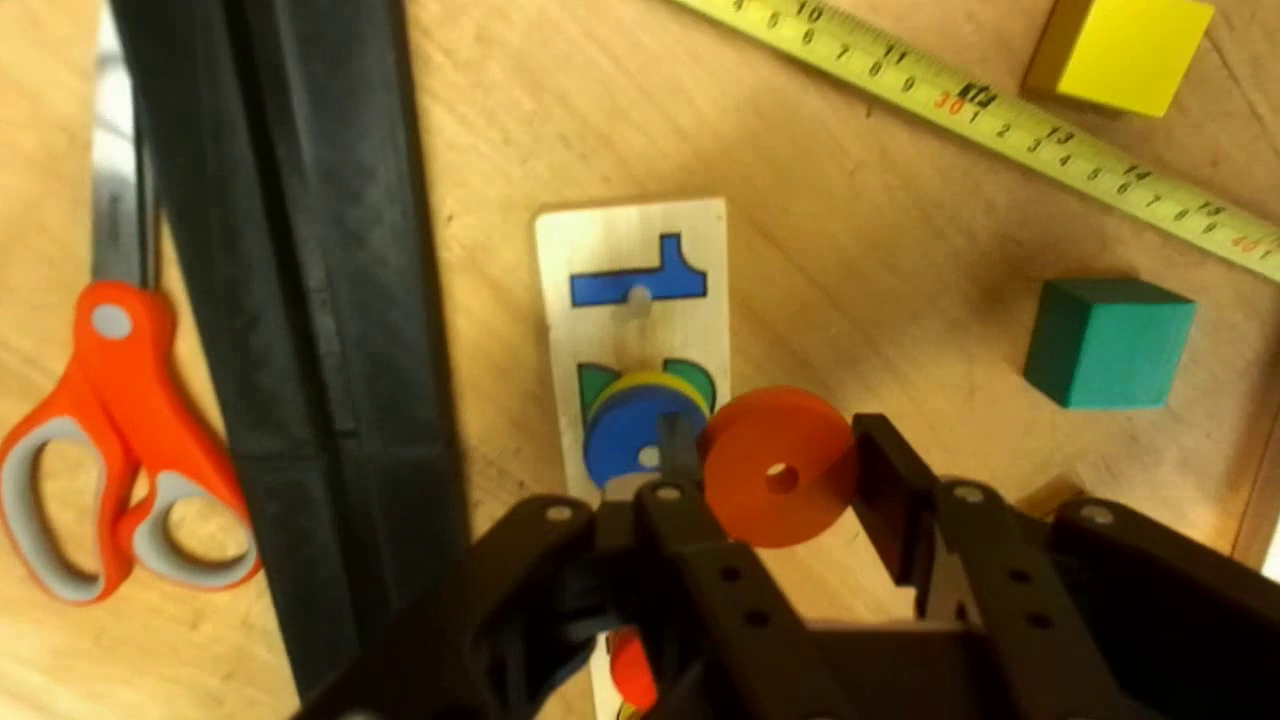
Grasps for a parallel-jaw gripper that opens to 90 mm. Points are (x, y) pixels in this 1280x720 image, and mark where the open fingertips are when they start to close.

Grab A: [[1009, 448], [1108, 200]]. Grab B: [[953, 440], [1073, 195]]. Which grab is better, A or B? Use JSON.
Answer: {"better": "A", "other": "slips"}

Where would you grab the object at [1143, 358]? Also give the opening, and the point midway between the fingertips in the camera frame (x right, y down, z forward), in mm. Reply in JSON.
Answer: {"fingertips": [[994, 312], [1198, 317]], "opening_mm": 65, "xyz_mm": [138, -15, 224]}

